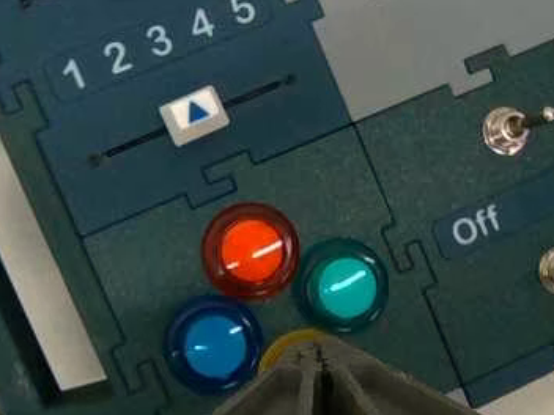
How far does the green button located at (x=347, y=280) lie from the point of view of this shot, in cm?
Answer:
22.6 centimetres
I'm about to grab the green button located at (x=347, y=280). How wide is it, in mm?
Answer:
20 millimetres
